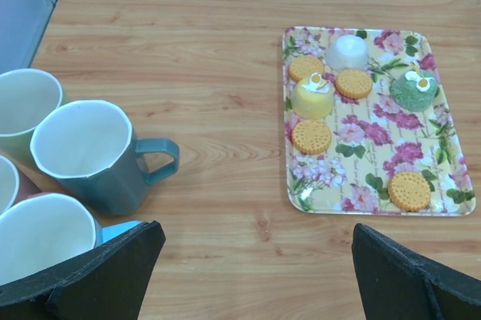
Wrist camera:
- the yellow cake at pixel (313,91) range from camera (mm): 422
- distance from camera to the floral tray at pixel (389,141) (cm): 43.0
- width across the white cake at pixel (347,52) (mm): 56
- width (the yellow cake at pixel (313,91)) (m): 0.055
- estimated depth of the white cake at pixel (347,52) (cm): 46.3
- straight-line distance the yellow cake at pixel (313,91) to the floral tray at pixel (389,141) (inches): 4.5
